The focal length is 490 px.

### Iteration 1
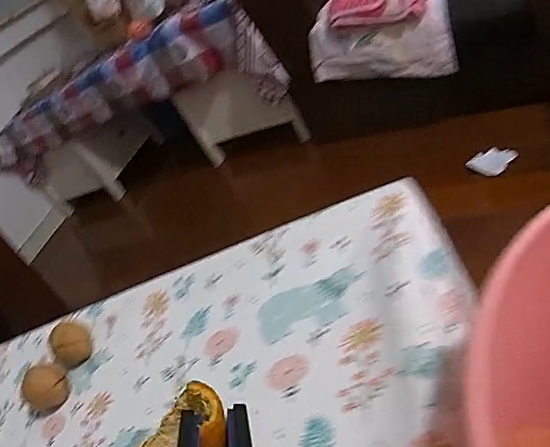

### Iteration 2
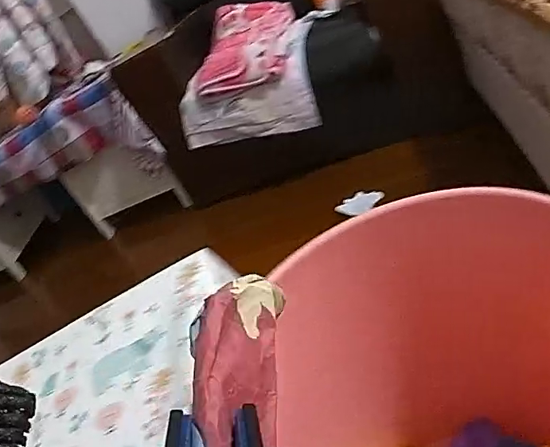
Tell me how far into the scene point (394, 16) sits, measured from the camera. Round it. 46 inches
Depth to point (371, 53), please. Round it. 48 inches
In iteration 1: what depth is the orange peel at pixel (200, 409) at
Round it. 4 inches
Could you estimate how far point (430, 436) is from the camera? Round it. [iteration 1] 7 inches
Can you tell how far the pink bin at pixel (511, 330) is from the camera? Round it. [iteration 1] 7 inches
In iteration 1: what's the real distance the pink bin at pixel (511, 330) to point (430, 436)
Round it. 2 inches
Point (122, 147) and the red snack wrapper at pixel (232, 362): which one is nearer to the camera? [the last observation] the red snack wrapper at pixel (232, 362)
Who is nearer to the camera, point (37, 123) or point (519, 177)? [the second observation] point (519, 177)
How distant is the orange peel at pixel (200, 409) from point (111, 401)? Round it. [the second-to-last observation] 9 inches
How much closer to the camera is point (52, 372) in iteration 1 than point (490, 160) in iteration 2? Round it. 32 inches
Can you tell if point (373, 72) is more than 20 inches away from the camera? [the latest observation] yes
